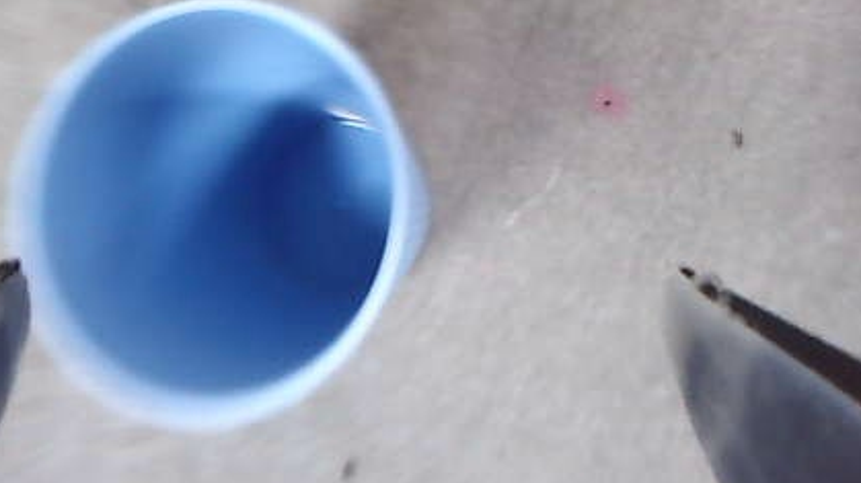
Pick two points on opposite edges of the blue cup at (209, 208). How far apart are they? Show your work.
True size: about 8.7 cm
Opposite edges: (125, 25), (298, 400)
Size in pixels = sqrt((298 - 125)^2 + (400 - 25)^2) = 413 px
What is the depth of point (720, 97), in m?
0.271
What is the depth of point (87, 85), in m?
0.205
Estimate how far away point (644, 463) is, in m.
0.262
